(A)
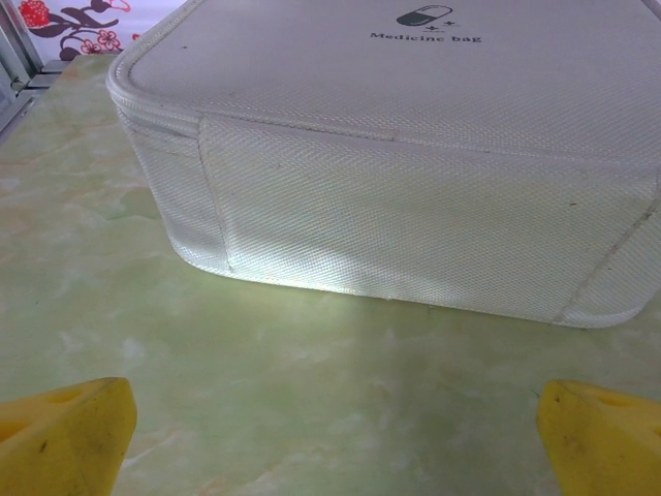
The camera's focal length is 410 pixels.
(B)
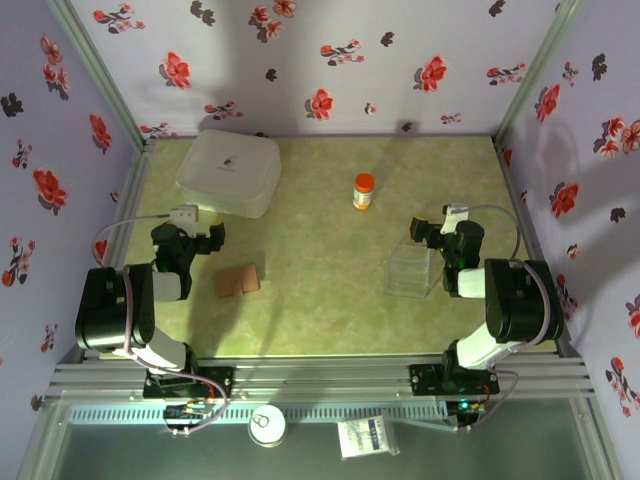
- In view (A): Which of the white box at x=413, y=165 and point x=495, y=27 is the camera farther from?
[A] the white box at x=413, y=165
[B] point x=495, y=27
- B
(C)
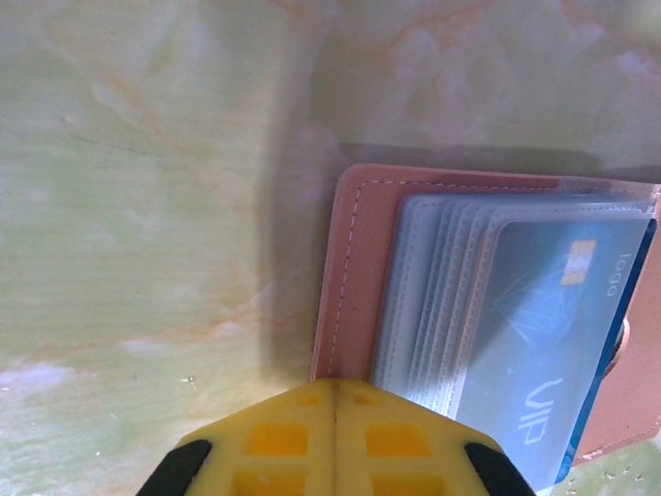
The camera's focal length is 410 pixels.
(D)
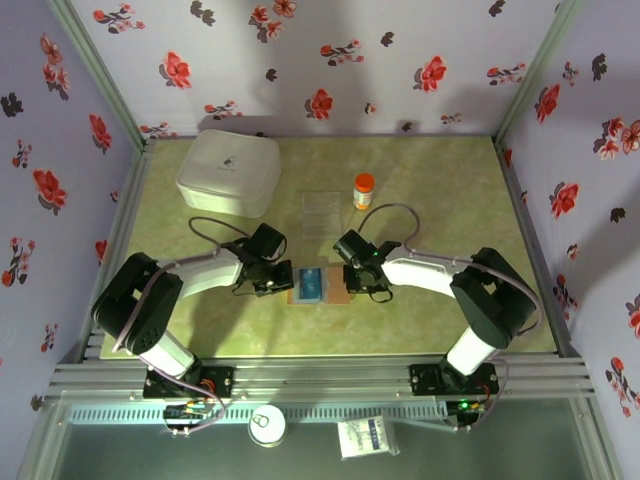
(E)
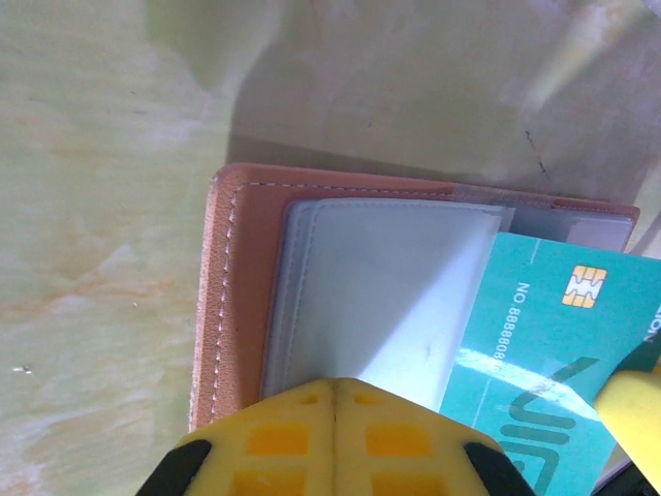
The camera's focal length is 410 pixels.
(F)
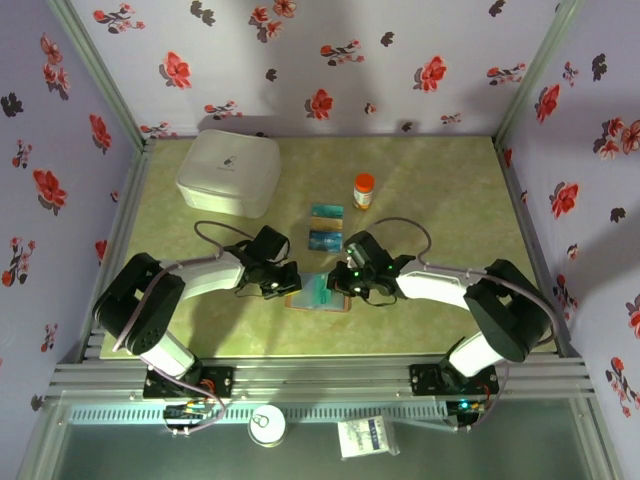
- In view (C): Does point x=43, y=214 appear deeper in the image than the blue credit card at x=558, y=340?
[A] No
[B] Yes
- A
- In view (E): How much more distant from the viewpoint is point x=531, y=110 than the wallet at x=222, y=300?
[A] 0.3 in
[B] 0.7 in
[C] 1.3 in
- C
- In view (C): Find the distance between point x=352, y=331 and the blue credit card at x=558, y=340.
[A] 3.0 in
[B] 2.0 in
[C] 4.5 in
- B
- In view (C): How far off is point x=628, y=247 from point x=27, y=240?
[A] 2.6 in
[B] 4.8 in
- B
